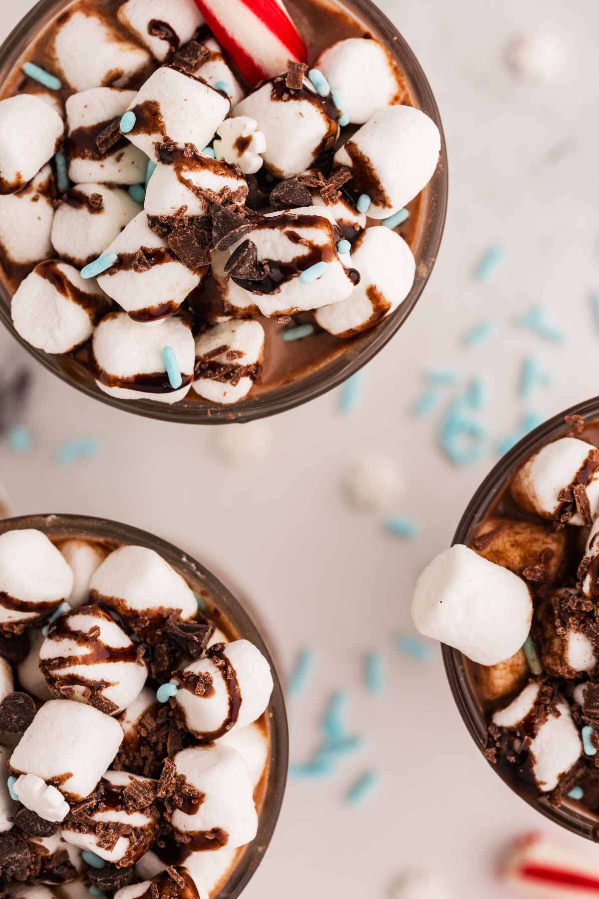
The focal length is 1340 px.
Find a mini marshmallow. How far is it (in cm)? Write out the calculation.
Position in the image: (472, 606)
Endpoints: (422, 573), (524, 639)
Span in pixels = sqrt((524 - 422)^2 + (639 - 573)^2) = 121 px
Actual span: about 1.6 cm
Depth = focal length * actual span / span in pixels = 1340 * 1.6 / 121 = 17.7 cm
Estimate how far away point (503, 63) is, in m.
0.216
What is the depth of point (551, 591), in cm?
18.0
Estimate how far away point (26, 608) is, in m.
0.175
